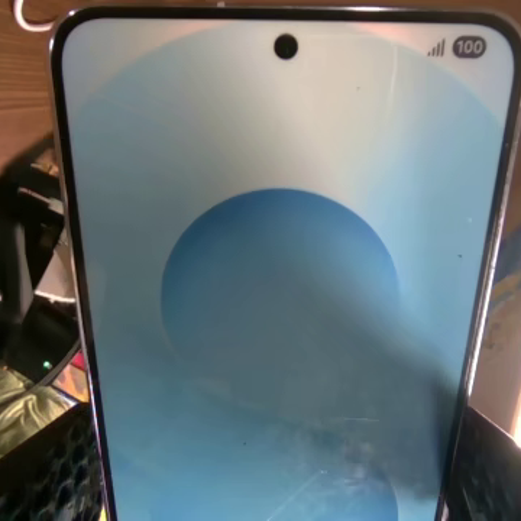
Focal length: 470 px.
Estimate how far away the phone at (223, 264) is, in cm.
8.1
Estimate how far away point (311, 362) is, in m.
0.086
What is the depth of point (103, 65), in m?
0.072
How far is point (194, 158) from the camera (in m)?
0.076
